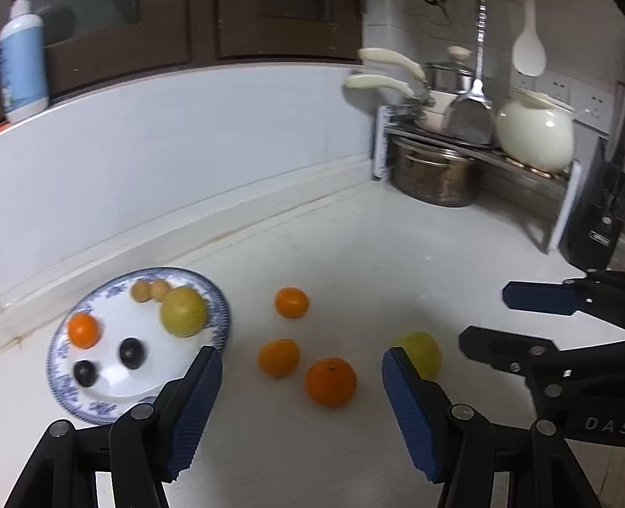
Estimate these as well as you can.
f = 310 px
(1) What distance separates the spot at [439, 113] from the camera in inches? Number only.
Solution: 19.2
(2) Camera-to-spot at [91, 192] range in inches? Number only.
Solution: 11.6
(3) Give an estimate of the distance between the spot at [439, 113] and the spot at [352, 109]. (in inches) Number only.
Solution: 6.6
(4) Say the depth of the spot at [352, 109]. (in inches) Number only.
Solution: 21.5
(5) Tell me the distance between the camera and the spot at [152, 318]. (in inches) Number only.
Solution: 11.9
